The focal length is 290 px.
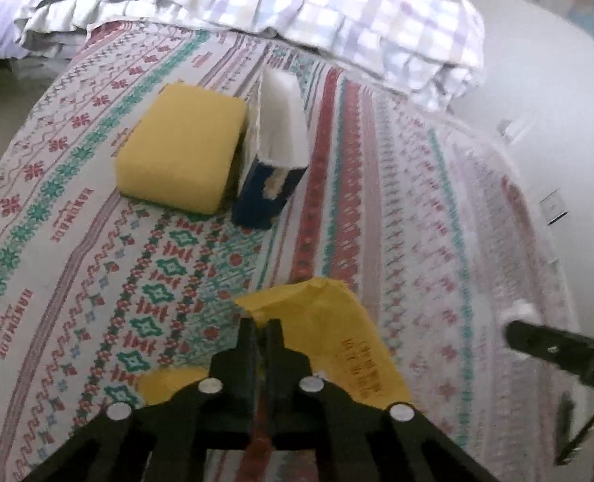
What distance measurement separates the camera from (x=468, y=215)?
0.281 m

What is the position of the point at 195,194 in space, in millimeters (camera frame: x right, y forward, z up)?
(-51, 141, 24)

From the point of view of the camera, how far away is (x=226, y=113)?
0.167m

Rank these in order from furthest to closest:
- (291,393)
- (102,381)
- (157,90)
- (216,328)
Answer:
(157,90) > (216,328) > (102,381) > (291,393)

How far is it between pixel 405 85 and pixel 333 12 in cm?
12.6

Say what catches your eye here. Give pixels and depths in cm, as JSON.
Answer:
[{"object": "open blue carton", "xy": [272, 156], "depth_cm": 12.5}, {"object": "yellow box", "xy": [182, 151], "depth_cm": 14.0}, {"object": "patterned bedspread", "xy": [91, 260], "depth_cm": 12.2}, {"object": "checked duvet", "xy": [272, 8], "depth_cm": 23.8}, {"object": "yellow padded envelope", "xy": [334, 337], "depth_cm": 13.9}]

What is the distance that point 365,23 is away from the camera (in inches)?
9.97

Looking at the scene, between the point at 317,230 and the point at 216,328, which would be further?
the point at 317,230

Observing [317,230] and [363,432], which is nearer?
[363,432]

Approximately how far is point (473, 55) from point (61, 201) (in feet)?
1.415

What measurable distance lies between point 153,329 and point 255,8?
31.4 centimetres

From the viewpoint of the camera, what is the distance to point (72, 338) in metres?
0.101

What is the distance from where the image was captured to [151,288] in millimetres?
129

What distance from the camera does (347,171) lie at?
0.758 feet

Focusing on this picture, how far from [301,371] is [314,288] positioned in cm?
5.6

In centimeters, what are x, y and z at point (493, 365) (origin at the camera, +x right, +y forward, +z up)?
(17.3, 19.4, -10.2)

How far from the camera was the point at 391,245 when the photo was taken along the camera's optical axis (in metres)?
0.208

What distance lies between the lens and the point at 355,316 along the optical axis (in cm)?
14.1
